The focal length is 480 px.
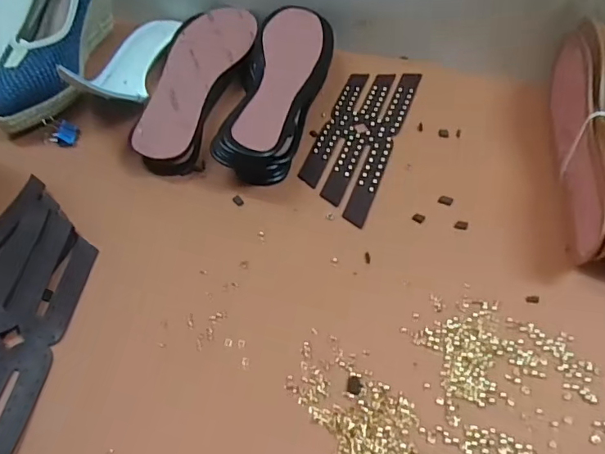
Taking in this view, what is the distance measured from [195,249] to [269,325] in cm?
8.9

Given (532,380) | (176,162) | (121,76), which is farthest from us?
(121,76)

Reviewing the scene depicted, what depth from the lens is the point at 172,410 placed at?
0.305m

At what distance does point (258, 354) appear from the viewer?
13.17 inches

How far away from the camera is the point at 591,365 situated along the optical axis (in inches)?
14.01

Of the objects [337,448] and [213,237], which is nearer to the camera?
[337,448]

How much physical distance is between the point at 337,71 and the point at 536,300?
0.298 m

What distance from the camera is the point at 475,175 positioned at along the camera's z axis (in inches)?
18.03

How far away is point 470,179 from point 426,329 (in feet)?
0.531

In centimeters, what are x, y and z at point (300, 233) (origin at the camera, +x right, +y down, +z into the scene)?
(-0.3, 0.5, 40.1)

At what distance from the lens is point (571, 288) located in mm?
391

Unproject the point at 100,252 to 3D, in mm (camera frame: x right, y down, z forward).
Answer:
(-162, 21, 366)

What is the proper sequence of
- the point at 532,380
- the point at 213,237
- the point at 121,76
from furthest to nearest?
1. the point at 121,76
2. the point at 213,237
3. the point at 532,380

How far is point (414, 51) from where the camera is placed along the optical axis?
0.553 meters

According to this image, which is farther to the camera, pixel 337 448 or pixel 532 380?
pixel 532 380

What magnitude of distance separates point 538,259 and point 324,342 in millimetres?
186

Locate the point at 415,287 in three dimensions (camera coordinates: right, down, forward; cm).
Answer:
(8.3, 4.5, 37.9)

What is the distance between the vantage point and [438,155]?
46.8 cm

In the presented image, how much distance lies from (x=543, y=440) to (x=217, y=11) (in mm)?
496

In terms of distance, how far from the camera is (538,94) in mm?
531

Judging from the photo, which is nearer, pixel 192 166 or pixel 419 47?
pixel 192 166

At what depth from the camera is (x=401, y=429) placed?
12.42 inches

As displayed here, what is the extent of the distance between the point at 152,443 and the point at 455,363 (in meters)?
0.208
